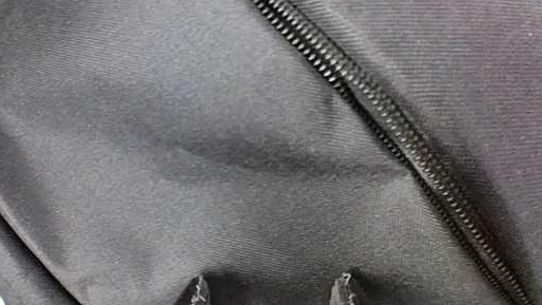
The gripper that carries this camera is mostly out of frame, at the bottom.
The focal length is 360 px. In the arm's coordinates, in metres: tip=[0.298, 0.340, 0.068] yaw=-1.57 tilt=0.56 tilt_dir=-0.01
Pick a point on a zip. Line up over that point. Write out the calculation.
Zip: pixel (363, 93)
Spot straight below the gripper: (272, 295)
Offset right in the picture: about 0.023 m
Offset up in the picture: about 0.056 m
Picture right, in the arm's axes = (cos(yaw), sin(yaw)) = (cos(-1.57), sin(-1.57)) = (0.001, -1.000)
Picture up, in the arm's axes = (-sin(yaw), cos(yaw)) = (1.000, 0.001)
Move = offset right * picture right + offset up * picture up = 0.023 * (0.001, -1.000) + 0.056 * (1.000, 0.001) = (0.056, -0.023) m
Goal = tip + move = (0.298, 0.340) + (0.056, -0.023) = (0.354, 0.317) m
Distance to move = sqrt(0.056^2 + (-0.023)^2) = 0.061 m
Lined up to begin with (within 0.02 m)? 0.061 >= 0.02, so no
